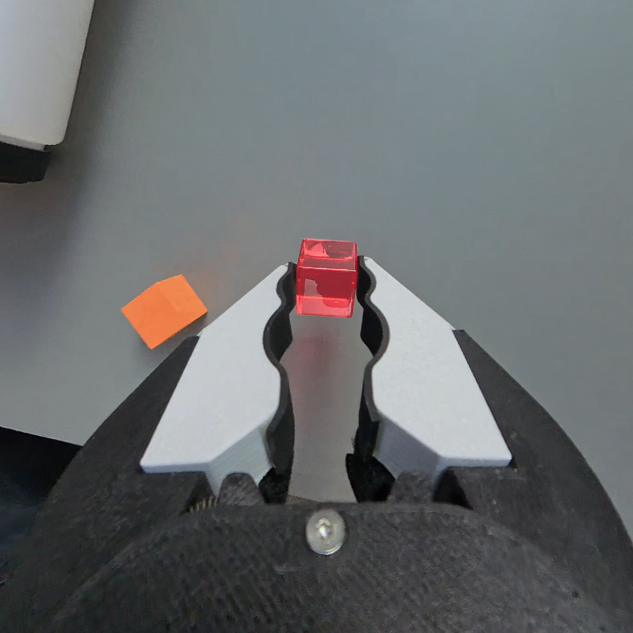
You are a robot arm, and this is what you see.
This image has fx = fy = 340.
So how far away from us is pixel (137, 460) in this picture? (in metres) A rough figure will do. 0.07 m
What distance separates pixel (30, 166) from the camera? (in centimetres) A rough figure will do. 16 cm
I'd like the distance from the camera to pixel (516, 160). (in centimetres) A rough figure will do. 15 cm
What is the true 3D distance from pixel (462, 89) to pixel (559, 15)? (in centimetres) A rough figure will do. 5 cm
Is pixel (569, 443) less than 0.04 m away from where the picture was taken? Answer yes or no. no
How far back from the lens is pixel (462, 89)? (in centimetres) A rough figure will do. 15 cm
